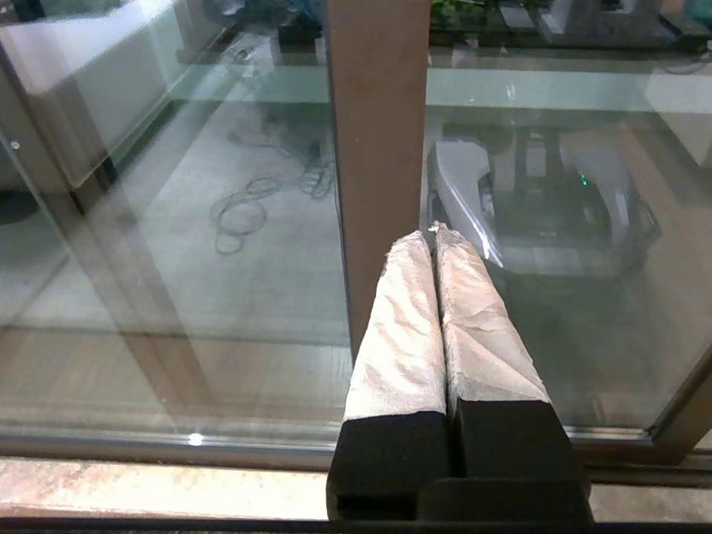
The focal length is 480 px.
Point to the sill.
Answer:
(133,482)

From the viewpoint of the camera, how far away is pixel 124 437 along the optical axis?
3.098ft

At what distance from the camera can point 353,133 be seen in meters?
0.40

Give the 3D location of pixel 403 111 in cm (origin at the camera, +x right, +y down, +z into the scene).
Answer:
(3.9, -12.3, 37.9)

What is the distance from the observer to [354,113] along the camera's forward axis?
15.03 inches

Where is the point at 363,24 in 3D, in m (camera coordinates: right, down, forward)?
(0.006, -0.167, 0.331)

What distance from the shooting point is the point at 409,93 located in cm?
36.8

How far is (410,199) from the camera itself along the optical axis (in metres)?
0.45

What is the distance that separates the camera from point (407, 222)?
467 mm

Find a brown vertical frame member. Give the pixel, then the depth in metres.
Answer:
(375, 149), 0.406 metres

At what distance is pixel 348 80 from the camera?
0.36 metres

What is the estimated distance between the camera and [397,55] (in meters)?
0.35
